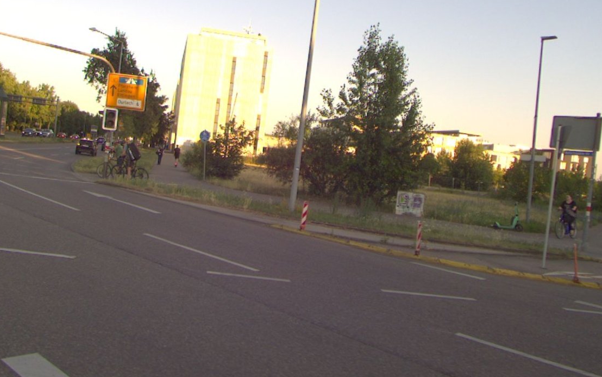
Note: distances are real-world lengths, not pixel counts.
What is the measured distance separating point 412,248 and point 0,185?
11547mm

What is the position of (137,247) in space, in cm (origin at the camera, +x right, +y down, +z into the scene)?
(-257, 90, 828)

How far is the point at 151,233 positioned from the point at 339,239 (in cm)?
458

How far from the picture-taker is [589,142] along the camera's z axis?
62.5 feet

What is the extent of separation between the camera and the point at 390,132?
22.2 metres

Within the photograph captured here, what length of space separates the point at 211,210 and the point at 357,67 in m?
12.1

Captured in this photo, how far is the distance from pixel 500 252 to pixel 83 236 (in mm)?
11133

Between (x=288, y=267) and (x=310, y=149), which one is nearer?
(x=288, y=267)

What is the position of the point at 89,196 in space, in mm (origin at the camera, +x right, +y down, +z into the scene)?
(-6159, 221, 15151)

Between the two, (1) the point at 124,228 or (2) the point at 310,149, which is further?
(2) the point at 310,149

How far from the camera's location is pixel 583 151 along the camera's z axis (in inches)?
747

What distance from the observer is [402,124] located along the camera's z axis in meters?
25.6

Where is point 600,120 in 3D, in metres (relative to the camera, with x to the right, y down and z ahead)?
(9.94, -2.20, 18.74)

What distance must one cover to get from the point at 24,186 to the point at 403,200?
48.9 ft

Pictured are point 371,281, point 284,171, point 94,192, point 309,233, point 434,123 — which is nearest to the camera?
point 371,281

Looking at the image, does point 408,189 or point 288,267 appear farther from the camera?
point 408,189

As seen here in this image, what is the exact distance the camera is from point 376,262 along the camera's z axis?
10.4 meters

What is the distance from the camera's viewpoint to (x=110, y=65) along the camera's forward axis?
45.6m

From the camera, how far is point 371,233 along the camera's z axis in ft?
49.7

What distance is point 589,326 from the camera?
7488 mm

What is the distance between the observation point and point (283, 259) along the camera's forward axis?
9248mm

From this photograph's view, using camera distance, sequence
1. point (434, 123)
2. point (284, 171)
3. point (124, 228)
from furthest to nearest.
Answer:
point (284, 171)
point (434, 123)
point (124, 228)

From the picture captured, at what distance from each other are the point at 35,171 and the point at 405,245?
1749 cm
